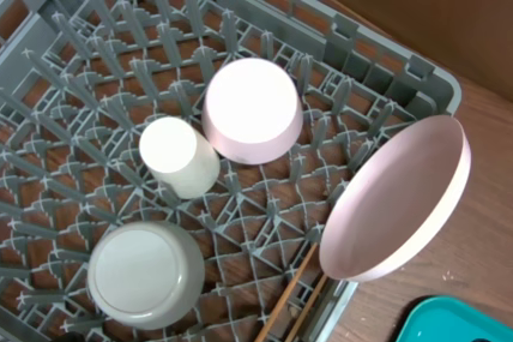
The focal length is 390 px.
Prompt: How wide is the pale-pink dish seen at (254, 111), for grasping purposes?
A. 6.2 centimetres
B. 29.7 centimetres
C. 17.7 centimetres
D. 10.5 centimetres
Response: D

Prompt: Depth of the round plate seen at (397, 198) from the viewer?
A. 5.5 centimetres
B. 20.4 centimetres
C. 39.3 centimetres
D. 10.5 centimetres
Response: C

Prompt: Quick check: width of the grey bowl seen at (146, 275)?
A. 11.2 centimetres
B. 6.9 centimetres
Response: A

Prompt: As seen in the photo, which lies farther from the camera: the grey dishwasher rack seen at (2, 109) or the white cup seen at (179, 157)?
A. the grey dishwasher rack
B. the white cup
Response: A

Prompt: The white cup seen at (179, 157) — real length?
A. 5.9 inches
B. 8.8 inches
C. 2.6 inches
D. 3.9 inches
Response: D

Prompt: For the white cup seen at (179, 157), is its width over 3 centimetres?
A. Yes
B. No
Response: A

